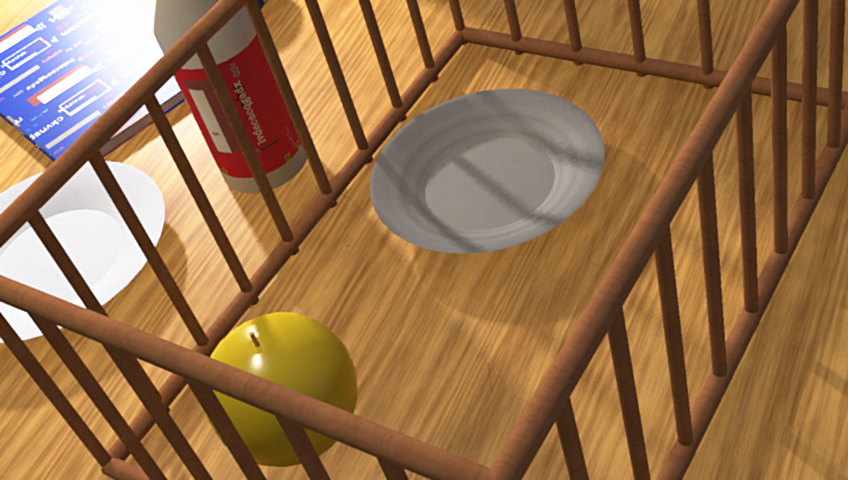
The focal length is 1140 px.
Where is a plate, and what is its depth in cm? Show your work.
Location: (487, 171)
Endpoints: (374, 208), (600, 133)
Size in pixels = √((600 - 374)² + (208 - 133)²) = 238 px
Actual size ≈ 15.5 cm
Distance from the camera = focal length · actual size / size in pixels = 1140 · 15.5 / 238 = 74.2 cm
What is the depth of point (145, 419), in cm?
66.7
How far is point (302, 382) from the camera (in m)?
0.59
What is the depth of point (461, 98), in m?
0.79
